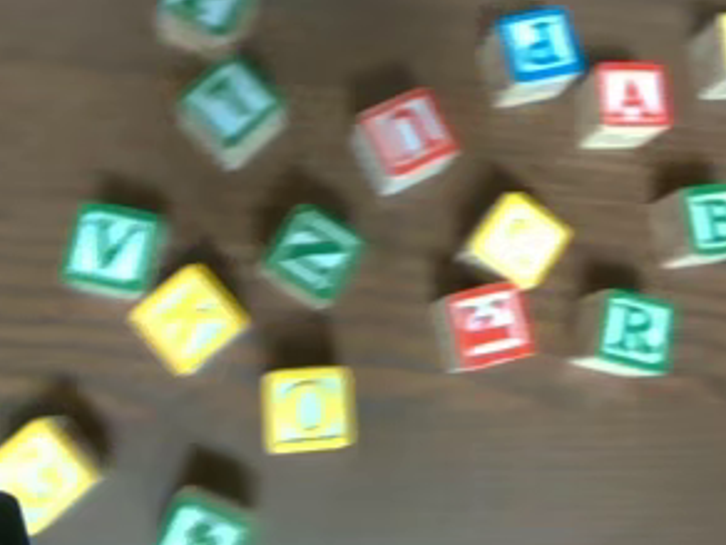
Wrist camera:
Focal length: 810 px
* **the spot at pixel [719, 469] distance from viewpoint:** 34.8 cm
* **distance between the spot at pixel [287, 289] and the spot at pixel [113, 73]:** 11.7 cm
* **front-most of the spot at pixel [356, 60], the spot at pixel [210, 503]:** The spot at pixel [210, 503]
* **the spot at pixel [170, 73] to the spot at pixel [436, 242] straight line:** 13.4 cm
